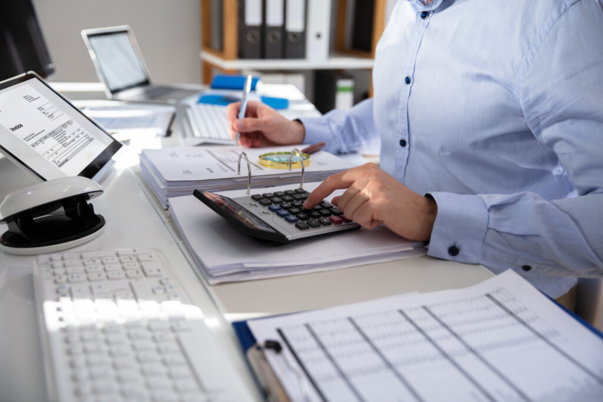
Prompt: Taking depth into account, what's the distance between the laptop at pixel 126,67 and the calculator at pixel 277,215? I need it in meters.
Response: 0.853 m

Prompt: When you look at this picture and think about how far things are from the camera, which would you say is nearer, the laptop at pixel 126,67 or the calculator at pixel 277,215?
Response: the calculator

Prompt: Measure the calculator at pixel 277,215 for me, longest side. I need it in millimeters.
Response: 188 mm

